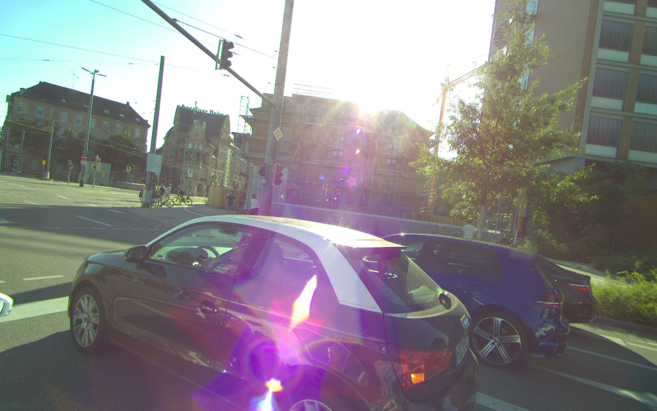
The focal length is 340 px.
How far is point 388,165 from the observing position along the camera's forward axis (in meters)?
38.3

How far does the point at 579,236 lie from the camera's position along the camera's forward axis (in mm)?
24147

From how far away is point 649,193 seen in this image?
23.7m

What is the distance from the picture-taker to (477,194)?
33.1ft

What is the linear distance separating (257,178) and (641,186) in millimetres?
27258

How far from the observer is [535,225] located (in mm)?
29969

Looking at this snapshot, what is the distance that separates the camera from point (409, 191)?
3812 centimetres

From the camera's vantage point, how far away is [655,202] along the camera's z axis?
23.3 m

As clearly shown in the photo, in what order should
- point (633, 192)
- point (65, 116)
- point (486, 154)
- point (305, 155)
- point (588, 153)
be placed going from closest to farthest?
point (588, 153), point (486, 154), point (633, 192), point (305, 155), point (65, 116)

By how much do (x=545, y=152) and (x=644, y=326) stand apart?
13.7ft

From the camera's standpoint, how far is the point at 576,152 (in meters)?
8.02

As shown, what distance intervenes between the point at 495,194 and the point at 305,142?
2792cm

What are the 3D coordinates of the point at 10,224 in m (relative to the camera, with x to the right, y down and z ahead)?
(-9.41, 0.29, 9.94)

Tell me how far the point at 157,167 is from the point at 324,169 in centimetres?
1769

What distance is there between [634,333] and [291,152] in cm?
3425

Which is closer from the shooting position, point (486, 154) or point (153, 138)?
point (486, 154)

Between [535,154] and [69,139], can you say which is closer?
[535,154]

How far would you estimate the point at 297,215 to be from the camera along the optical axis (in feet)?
69.3

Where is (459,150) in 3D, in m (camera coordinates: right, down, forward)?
(3.62, -1.72, 9.43)

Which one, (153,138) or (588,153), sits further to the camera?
(153,138)

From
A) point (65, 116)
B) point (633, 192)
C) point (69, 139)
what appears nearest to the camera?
point (633, 192)

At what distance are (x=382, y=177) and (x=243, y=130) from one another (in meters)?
16.1

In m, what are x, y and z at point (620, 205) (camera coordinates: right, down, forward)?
(18.65, -0.55, 21.69)
